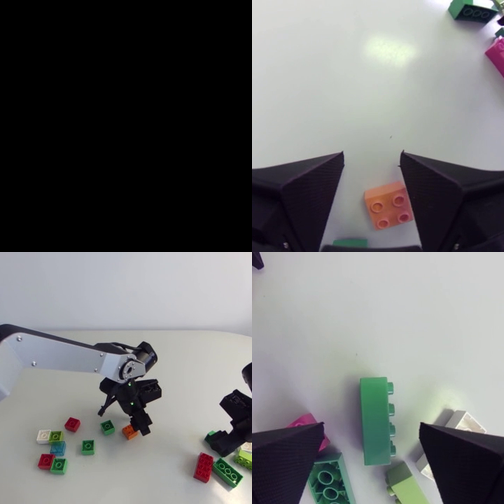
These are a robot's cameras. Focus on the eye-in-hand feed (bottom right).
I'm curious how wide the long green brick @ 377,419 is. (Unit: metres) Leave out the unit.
0.02
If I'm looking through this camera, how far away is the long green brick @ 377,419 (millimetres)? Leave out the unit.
118
